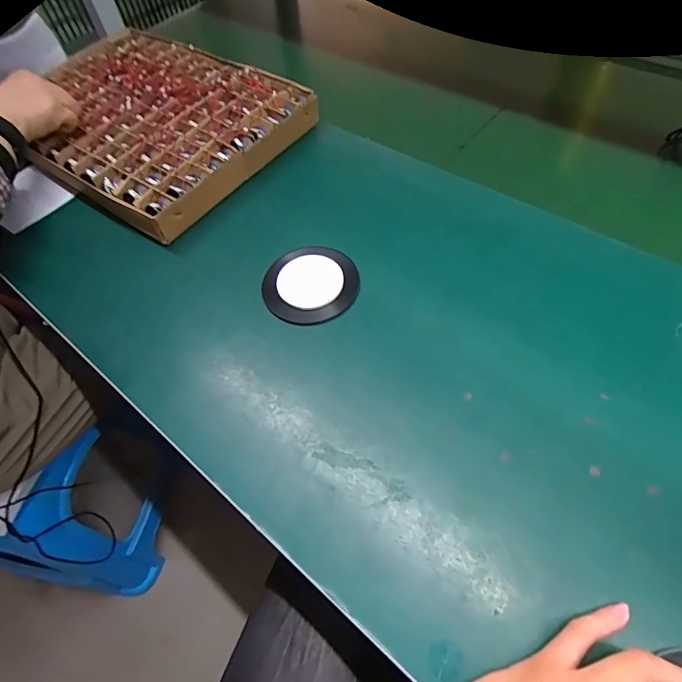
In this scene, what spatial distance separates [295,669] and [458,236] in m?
0.466

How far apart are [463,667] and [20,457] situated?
614mm

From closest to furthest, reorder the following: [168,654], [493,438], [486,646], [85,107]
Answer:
[486,646]
[493,438]
[85,107]
[168,654]

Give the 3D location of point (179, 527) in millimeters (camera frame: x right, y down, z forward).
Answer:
(-371, 430, 1014)

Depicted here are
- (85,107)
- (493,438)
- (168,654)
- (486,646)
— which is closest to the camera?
(486,646)

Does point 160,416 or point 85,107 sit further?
point 85,107

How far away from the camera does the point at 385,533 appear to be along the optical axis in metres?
0.333

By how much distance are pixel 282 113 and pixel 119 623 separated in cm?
114.9

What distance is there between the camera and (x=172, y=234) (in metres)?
0.518

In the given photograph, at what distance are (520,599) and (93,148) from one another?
0.690 m

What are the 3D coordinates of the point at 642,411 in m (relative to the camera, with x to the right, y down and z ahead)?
(0.248, 0.058, 0.362)

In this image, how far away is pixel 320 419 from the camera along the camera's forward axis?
38.9 centimetres

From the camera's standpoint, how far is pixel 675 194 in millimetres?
543

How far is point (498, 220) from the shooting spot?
0.503 metres

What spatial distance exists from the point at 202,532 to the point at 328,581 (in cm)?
83.2

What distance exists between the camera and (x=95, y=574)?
935 millimetres

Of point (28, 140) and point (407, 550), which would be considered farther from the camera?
point (28, 140)

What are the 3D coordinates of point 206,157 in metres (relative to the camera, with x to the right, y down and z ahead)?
(-0.167, -0.227, 0.544)

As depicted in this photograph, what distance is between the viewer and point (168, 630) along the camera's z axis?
1.016 metres

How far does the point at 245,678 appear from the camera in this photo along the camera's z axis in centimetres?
42.0

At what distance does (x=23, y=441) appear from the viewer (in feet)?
1.961

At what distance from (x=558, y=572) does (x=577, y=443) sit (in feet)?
0.324
